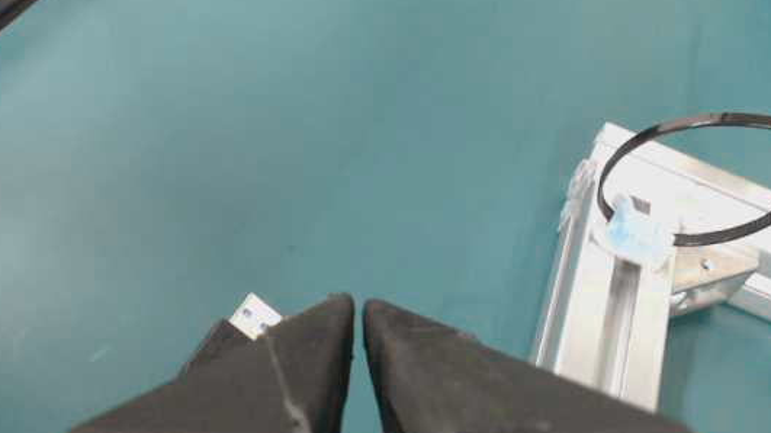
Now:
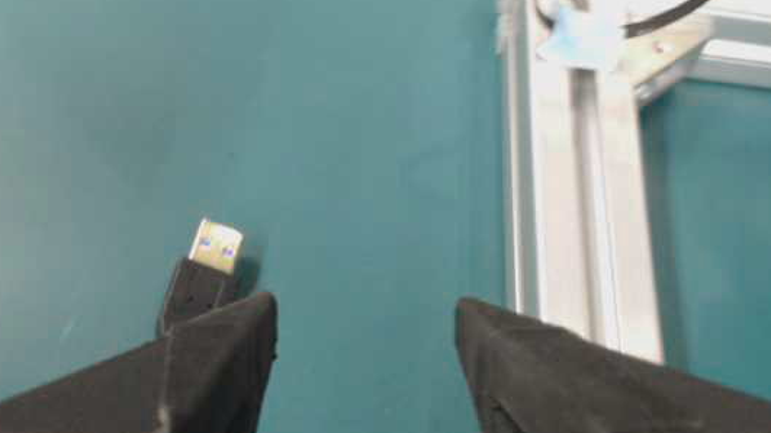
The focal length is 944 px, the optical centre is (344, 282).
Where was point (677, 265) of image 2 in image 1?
out of view
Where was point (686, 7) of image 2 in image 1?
[734, 233]
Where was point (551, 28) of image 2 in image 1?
[609, 217]
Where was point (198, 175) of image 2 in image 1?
[258, 257]
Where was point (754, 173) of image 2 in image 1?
[770, 405]
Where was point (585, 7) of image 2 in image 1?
[644, 210]
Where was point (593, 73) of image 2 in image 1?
[638, 268]
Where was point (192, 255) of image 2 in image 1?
[232, 319]
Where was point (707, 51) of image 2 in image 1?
[750, 283]
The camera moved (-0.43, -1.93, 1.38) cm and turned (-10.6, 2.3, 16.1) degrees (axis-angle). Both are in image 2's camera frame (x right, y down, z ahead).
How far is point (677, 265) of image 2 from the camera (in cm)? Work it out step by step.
Same point in image 1: out of view, so can't triangulate
Depth by eye ≈ 25.9 cm
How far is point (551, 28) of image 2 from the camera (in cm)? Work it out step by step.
Same point in image 1: (609, 217)
Lens distortion: small
With the camera's turn undone = (609, 217) rotated by (10.6, -2.3, -16.1) degrees = (524, -28)
Shift in y = -28 − 28 = -56 px
Pixels from centre = -28 − 282 = -310 px
Depth = (focal length × move down − pixels from centre × move ahead) / shift = (944 × (-1.93) − (-310) × 1.38) / (-56) = (-1821.92 − (-427.8)) / (-56) = -1394.12 / (-56) = 24.9 cm
